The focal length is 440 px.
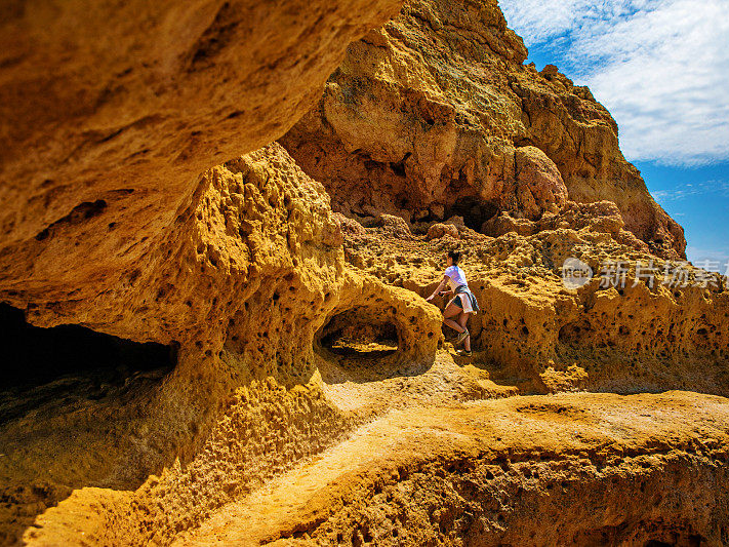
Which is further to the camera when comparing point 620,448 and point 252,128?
point 620,448

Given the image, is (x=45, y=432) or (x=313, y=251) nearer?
(x=45, y=432)

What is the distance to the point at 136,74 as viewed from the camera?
1.56 meters

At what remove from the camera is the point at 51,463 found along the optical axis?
2674 mm

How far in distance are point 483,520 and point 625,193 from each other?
14160 mm

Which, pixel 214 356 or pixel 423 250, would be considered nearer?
pixel 214 356

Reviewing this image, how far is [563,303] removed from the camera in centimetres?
702

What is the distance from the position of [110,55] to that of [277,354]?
11.0 feet

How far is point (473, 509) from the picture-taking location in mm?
4077

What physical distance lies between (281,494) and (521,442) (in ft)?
8.18

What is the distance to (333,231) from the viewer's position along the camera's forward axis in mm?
5109

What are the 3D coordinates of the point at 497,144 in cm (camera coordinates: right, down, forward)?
(349, -338, 1148)

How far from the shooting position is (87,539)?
236cm

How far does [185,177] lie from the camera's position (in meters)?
2.36

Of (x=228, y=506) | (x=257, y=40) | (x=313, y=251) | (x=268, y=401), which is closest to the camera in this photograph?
(x=257, y=40)

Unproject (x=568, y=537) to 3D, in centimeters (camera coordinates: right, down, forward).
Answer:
(213, 274, 455)

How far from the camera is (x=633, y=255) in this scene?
7795mm

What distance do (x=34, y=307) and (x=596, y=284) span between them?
24.3ft

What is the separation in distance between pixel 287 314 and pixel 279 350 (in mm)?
364

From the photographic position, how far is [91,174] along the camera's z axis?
1.92 metres

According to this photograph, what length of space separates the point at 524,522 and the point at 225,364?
3.22m

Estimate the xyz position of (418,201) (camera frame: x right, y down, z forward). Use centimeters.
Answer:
(135, -177, 1087)

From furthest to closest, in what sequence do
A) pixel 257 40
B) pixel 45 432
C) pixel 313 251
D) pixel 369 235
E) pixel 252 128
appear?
pixel 369 235, pixel 313 251, pixel 45 432, pixel 252 128, pixel 257 40
